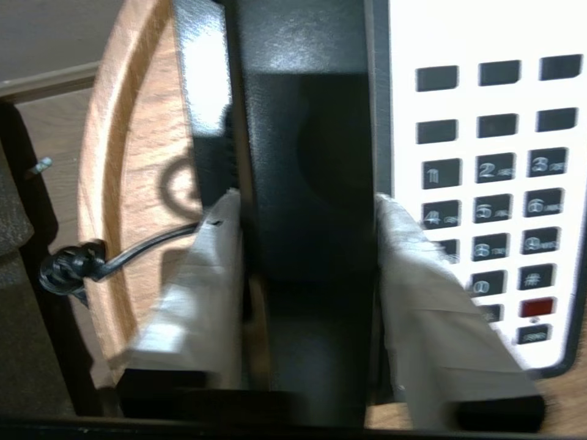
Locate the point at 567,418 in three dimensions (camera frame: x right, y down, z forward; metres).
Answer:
(0.145, 0.106, 0.213)

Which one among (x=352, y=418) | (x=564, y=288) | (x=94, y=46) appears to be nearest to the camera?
(x=352, y=418)

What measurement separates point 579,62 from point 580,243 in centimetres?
6.7

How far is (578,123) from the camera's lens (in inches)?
5.62

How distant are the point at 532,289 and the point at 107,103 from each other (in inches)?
7.41

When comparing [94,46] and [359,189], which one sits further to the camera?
[94,46]

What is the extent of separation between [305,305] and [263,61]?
0.236ft

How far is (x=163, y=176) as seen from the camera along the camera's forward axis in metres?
0.172

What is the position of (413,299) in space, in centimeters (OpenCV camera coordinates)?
(2.9, 1.9, 9.5)

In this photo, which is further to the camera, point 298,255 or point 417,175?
point 417,175

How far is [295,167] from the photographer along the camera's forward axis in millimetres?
114

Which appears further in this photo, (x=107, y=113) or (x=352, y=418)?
(x=107, y=113)

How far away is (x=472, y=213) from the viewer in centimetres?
14.6

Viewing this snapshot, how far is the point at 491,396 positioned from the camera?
0.069m

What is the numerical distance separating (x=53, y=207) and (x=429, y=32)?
2.620 ft

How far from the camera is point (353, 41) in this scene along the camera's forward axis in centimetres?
10.7

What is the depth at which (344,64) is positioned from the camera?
0.108 meters

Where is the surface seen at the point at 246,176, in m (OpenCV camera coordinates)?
(-0.014, -0.013, 0.114)

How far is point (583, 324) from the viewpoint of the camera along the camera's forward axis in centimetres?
16.7

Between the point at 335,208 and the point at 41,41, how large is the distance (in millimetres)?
610

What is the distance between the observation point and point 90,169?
16.2 cm

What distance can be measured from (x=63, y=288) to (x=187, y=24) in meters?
0.117

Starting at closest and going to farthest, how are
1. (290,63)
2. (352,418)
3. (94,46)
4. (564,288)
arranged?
(290,63), (352,418), (564,288), (94,46)
